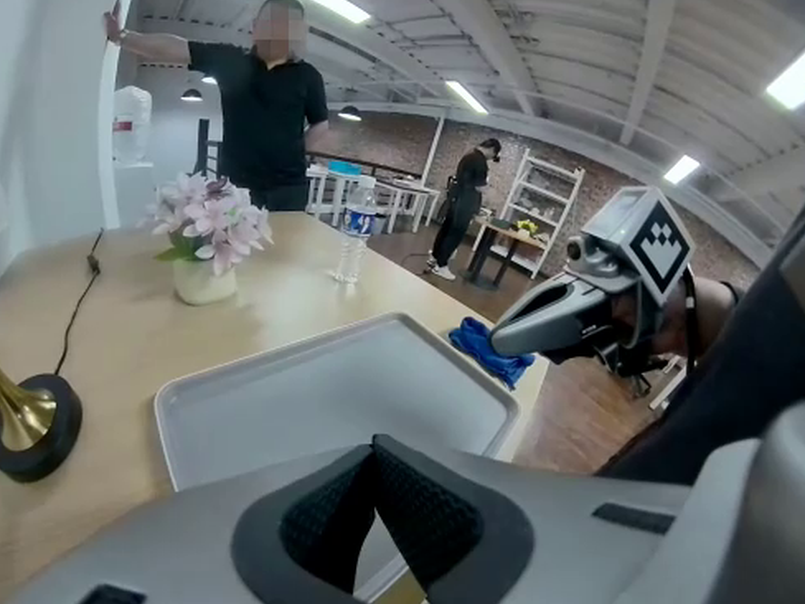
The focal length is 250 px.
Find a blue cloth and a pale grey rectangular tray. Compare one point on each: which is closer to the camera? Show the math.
Blue cloth: at (469, 339), depth ≈ 43.3 cm
Pale grey rectangular tray: at (355, 383), depth ≈ 31.2 cm
Depths: 31.2 < 43.3
Closer to the camera: pale grey rectangular tray
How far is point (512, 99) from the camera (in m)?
3.00
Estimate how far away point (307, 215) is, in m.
0.95
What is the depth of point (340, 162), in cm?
315.1
